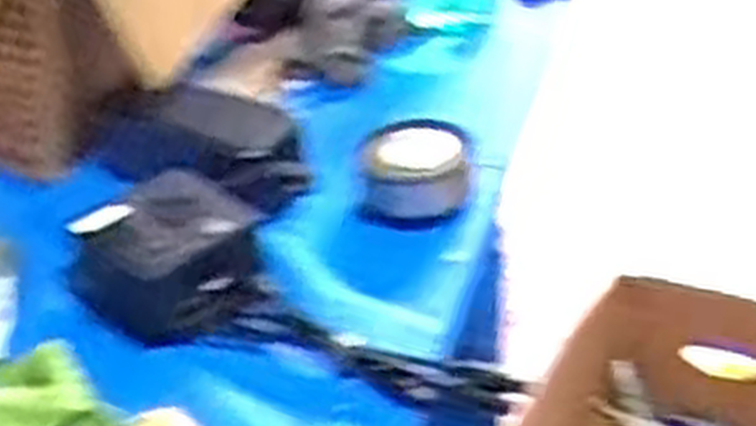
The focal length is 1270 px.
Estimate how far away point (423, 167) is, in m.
0.71
